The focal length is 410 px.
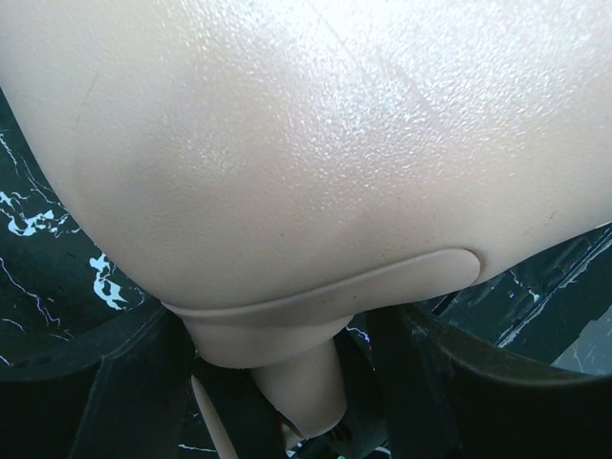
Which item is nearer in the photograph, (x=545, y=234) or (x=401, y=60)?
(x=401, y=60)

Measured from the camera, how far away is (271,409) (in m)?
0.13

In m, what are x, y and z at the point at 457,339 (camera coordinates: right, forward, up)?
(0.033, 0.090, -0.024)

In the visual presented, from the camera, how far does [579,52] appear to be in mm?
81

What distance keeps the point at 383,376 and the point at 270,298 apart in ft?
0.17

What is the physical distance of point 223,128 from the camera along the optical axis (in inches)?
3.05

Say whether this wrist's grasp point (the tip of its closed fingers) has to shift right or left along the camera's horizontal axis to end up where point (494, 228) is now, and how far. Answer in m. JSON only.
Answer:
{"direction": "right", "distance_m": 0.049}

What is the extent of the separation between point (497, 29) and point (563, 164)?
0.107 feet

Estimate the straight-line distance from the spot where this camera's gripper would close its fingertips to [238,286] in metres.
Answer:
0.06

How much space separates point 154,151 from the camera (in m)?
0.08

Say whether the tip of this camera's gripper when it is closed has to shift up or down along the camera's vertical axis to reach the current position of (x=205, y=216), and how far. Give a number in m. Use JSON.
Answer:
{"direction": "up", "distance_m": 0.022}

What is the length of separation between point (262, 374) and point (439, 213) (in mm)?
70

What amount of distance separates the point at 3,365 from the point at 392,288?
0.32 m

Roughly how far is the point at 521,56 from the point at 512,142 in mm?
16

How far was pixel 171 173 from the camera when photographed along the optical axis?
81mm

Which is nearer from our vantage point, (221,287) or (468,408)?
(468,408)

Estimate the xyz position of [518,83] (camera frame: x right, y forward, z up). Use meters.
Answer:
(0.041, 0.081, 0.028)

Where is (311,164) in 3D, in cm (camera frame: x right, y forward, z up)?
(0.1, 8.1, 1.3)

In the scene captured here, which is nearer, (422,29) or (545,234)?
(422,29)

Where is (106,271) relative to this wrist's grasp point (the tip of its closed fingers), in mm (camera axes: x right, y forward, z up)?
(-134, 139, -10)

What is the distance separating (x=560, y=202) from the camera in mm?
94

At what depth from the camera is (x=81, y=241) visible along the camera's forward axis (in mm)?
280

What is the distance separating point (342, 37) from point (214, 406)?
110mm

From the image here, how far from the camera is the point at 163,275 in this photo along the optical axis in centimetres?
9.1

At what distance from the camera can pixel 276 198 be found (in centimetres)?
8.2
